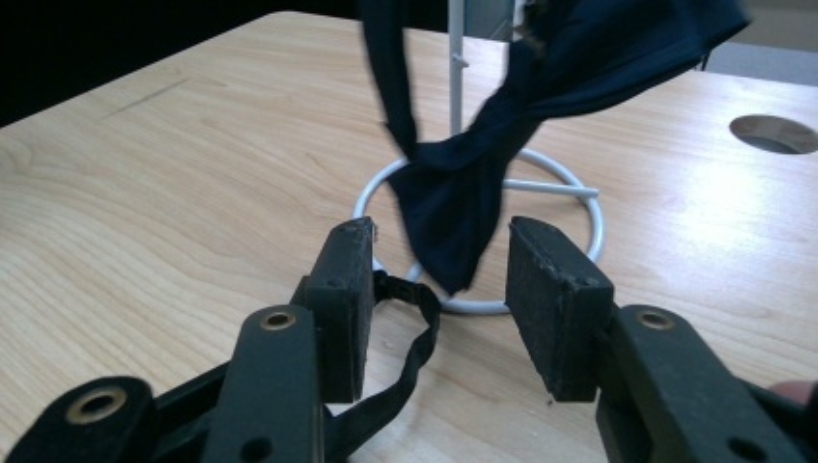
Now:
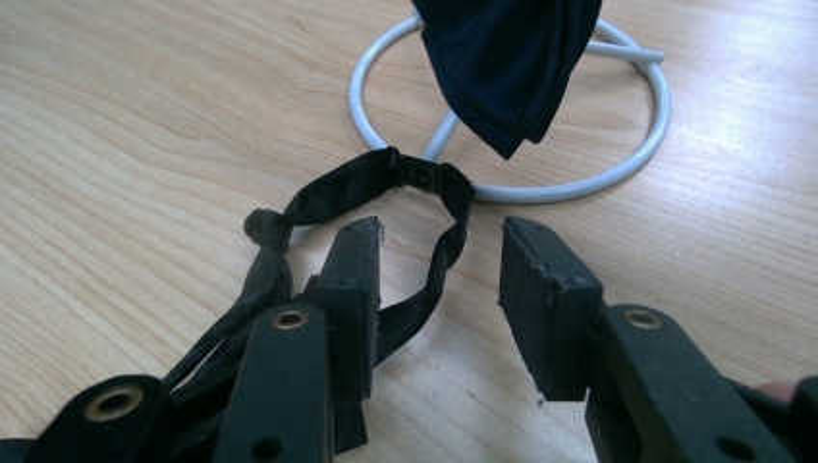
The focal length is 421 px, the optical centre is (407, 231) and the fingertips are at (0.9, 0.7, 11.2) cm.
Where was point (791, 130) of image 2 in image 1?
[699, 252]
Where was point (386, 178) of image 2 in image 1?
[379, 292]
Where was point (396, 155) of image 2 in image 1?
[385, 276]
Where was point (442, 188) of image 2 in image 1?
[420, 300]
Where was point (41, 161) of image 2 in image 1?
[108, 274]
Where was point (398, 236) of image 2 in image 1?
[386, 340]
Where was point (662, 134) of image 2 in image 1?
[597, 252]
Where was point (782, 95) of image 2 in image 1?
[691, 223]
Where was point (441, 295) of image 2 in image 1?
[416, 386]
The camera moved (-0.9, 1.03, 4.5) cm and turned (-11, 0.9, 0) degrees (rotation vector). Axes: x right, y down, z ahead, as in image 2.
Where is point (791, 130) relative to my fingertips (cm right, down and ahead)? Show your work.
In image 1: (699, 252)
Lens distortion: small
Corrected for the turn = (699, 252) rotated by (11, -0.9, 0) degrees = (692, 171)
Disparity in x = 692 - 791 = -99 px
Pixels from centre = 692 - 407 = 285 px
Depth = (focal length * move right - pixels from centre * move ahead) / disparity = (421 * (-0.9) - 285 * 4.5) / (-99) = (-378.9 - 1282.5) / (-99) = -1661.4 / (-99) = 16.8 cm
Right of the camera ~ 15.5 cm
Down from the camera ~ -4.1 cm
Offset = (right, down, depth) - fingertips = (15.5, -4.1, 16.8) - (0.9, 0.7, 11.2) = (14.6, -4.8, 5.6) cm
Between the fingers? no
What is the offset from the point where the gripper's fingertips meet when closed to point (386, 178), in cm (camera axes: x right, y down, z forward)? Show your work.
In image 1: (379, 292)
Lens distortion: small
Corrected for the turn = (379, 292) rotated by (11, -0.9, 0) degrees = (373, 211)
Disparity in y = 211 - 178 = 33 px
Pixels from centre = 211 - 231 = -20 px
Depth = (focal length * move down - pixels from centre * move ahead) / disparity = (421 * 1.03 - (-20) * 4.5) / 33 = (433.63 - (-90)) / 33 = 523.63 / 33 = 15.9 cm
Right of the camera = (x - centre x) * depth / focal length = (386 - 407) * 15.9 / 421 = -0.8 cm
Down from the camera = (y - centre y) * depth / focal length = (178 - 231) * 15.9 / 421 = -2.0 cm
Offset = (right, down, depth) - fingertips = (-0.8, -2.0, 15.9) - (0.9, 0.7, 11.2) = (-1.7, -2.7, 4.7) cm
Between the fingers? no
